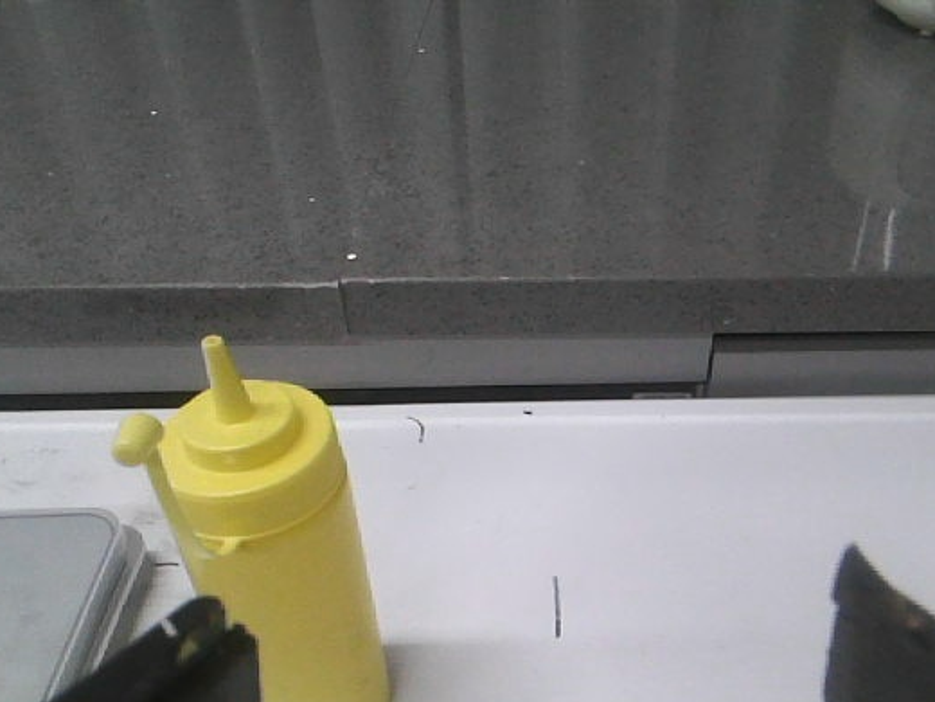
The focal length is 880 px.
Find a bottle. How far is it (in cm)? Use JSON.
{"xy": [245, 467], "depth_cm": 28.2}
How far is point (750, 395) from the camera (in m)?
0.582
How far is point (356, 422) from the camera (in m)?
0.560
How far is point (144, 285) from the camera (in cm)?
51.3
